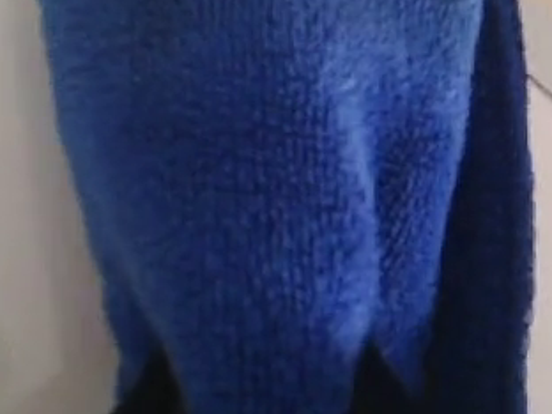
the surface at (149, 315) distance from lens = 9.7 cm
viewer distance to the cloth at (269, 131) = 9.2 cm
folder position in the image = can't see any folder
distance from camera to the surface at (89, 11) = 9.6 cm
